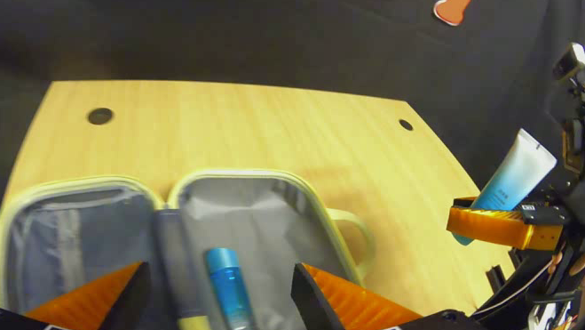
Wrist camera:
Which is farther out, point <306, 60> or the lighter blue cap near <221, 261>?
point <306, 60>
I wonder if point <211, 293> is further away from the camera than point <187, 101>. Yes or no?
no
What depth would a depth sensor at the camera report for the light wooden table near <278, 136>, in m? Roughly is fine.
0.63 m
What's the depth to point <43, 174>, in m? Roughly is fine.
0.37 m
